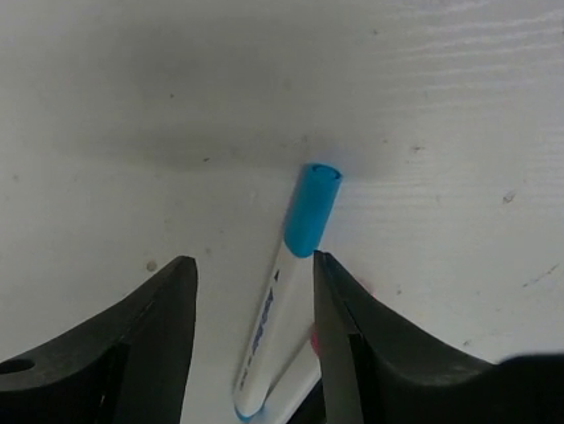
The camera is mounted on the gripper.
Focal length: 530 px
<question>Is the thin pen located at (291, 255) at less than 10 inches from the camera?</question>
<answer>Yes.</answer>
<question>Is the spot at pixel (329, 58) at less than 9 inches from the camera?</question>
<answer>Yes.</answer>
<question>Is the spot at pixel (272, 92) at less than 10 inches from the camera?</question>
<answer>Yes.</answer>
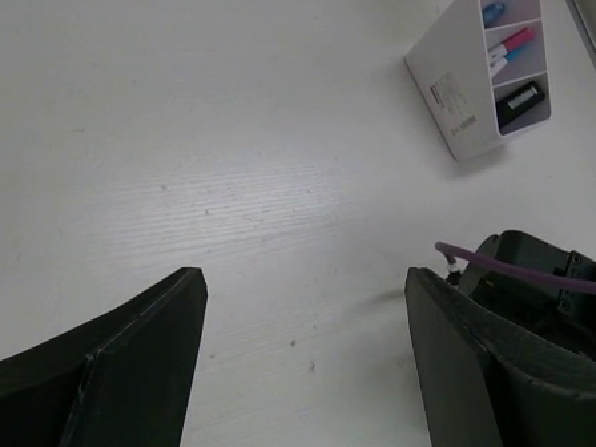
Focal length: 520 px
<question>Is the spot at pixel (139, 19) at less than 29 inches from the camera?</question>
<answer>Yes.</answer>
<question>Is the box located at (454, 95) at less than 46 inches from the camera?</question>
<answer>Yes.</answer>
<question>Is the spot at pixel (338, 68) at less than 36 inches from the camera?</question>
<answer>Yes.</answer>
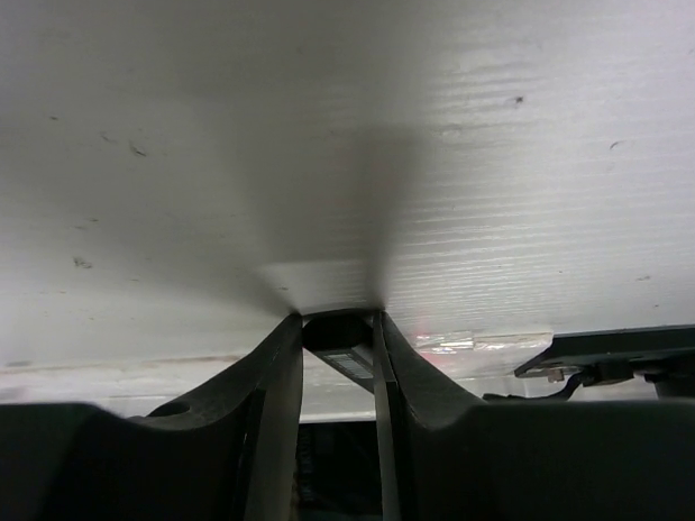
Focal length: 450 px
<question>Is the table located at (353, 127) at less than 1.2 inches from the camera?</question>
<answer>No.</answer>
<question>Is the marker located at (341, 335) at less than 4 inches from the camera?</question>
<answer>No.</answer>
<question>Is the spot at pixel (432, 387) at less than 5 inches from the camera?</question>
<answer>Yes.</answer>
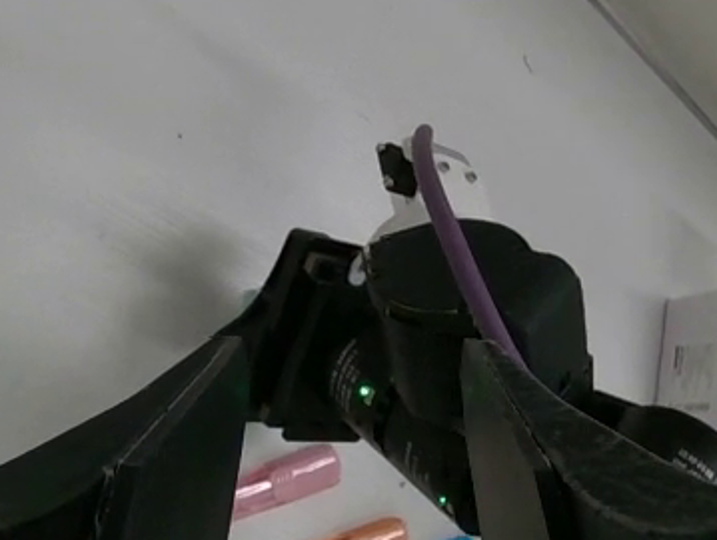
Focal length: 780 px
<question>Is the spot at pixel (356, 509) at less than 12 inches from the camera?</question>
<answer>No.</answer>
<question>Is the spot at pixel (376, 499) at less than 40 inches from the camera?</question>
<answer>Yes.</answer>
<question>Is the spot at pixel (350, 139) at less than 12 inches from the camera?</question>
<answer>No.</answer>
